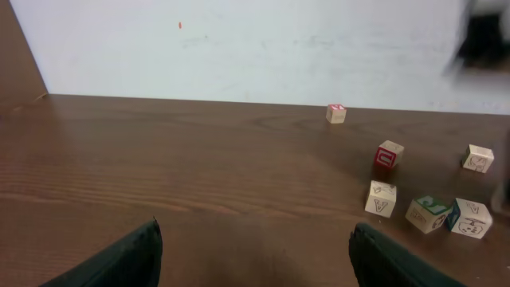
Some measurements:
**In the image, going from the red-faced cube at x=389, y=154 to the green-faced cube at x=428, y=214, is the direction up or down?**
down

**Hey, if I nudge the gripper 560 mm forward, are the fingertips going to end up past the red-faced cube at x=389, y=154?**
yes

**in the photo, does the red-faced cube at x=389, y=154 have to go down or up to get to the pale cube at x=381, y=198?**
down

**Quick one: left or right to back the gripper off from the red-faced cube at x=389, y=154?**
left

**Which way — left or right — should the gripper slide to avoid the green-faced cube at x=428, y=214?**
left

